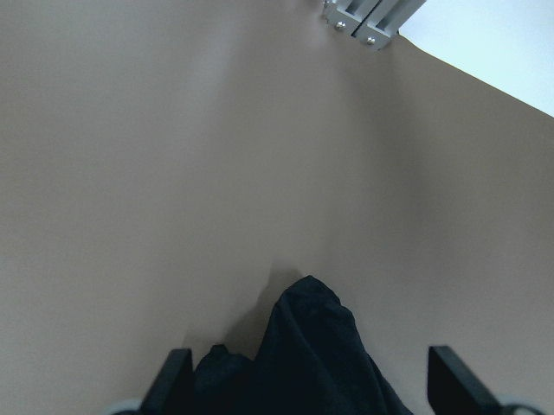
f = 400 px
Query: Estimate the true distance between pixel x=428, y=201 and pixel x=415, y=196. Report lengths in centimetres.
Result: 1.6 centimetres.
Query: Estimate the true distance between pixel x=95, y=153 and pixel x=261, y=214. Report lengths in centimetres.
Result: 13.5 centimetres.
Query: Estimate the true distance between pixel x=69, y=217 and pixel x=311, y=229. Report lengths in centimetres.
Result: 18.7 centimetres.
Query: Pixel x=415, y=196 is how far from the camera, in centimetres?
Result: 39.7 centimetres.
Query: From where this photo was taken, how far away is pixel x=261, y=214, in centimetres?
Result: 33.3 centimetres.
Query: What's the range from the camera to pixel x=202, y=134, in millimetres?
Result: 337 millimetres.
